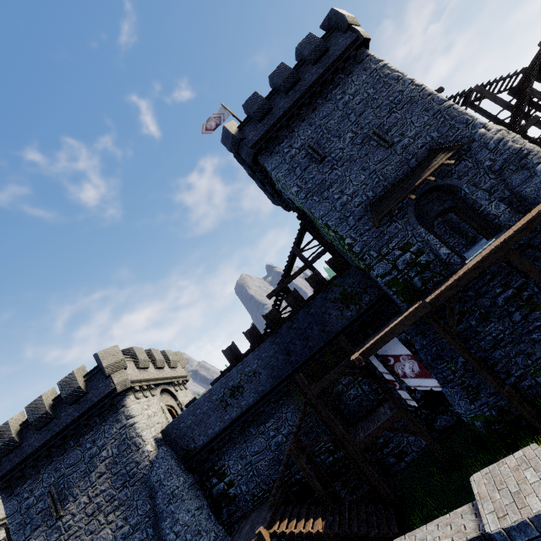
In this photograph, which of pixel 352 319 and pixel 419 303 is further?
pixel 352 319

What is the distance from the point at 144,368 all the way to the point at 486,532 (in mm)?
22834

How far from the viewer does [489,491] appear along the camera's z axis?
3.47 meters

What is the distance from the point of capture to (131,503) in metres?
16.3

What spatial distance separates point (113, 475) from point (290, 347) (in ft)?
44.6

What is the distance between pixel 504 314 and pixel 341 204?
9718mm

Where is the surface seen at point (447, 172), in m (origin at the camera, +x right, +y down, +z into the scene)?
(9.69, -5.34, 14.80)

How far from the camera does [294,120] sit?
60.6ft

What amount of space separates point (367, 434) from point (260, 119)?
19781mm

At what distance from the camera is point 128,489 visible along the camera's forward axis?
653 inches

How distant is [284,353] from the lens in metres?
17.7

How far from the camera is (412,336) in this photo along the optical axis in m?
13.9

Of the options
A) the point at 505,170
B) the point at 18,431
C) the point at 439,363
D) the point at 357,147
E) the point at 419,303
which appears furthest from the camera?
the point at 18,431

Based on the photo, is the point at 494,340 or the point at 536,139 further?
the point at 536,139

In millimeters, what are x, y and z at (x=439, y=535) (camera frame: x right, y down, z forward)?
(2231, 3505, 3578)

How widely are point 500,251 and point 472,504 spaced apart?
10740 mm

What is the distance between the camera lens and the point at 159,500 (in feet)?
52.3

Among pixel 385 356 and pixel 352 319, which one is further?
pixel 352 319

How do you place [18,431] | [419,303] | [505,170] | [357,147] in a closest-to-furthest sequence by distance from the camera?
[419,303] → [505,170] → [357,147] → [18,431]

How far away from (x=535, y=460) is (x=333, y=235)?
14.0m

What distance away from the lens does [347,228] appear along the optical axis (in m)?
16.1

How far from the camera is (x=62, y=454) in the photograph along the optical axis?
17766 millimetres

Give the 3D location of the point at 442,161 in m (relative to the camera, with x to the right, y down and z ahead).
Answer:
(9.14, -5.82, 14.38)
